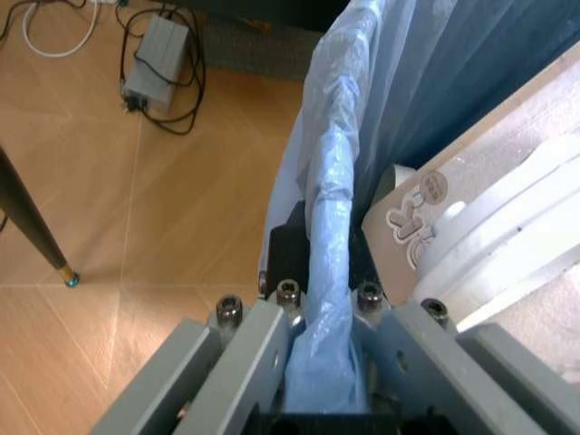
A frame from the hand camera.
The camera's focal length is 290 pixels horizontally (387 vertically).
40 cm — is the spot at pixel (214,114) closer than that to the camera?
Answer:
no
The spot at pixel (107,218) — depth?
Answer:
83.6 cm, roughly.
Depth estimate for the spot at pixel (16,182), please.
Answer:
It's about 47.5 cm away.
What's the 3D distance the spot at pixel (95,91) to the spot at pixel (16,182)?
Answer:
I'd say 55.0 cm.
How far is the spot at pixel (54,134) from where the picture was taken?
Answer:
86.6 cm, roughly.
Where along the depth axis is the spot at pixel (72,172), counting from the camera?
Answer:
The spot at pixel (72,172) sits about 84.8 cm away.
